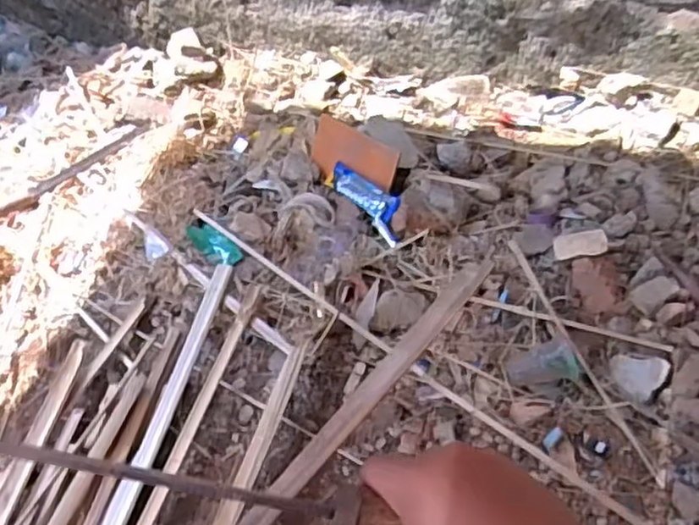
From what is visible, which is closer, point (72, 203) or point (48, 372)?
point (48, 372)

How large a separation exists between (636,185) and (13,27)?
159.3cm

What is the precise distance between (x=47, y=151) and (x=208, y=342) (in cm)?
61.3

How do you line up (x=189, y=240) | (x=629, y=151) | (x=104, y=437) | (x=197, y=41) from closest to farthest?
(x=104, y=437)
(x=189, y=240)
(x=629, y=151)
(x=197, y=41)

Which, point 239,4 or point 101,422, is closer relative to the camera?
point 101,422

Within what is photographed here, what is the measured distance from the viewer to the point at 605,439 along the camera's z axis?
0.899 m

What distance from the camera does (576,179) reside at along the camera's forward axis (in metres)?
1.224

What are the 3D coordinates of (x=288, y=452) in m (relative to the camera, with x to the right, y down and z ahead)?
(-0.082, 0.257, 0.920)

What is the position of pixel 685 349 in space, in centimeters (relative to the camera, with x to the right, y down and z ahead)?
(47.3, 12.2, 95.7)

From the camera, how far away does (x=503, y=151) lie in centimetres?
128.2

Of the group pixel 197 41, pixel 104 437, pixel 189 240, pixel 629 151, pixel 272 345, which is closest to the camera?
pixel 104 437

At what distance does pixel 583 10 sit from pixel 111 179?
0.959m

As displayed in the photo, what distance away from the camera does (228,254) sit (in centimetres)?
112.9

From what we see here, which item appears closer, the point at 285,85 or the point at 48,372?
the point at 48,372

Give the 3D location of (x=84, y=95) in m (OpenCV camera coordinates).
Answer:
(-0.588, -0.371, 1.509)

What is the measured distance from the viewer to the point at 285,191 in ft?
3.940

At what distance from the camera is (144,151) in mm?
1299

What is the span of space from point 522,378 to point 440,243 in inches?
10.07

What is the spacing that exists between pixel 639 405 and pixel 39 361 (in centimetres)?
89.3

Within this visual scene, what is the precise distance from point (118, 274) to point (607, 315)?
78.7 centimetres

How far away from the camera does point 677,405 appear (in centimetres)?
90.2

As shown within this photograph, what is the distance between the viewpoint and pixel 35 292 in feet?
3.783

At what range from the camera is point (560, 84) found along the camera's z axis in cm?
139.2
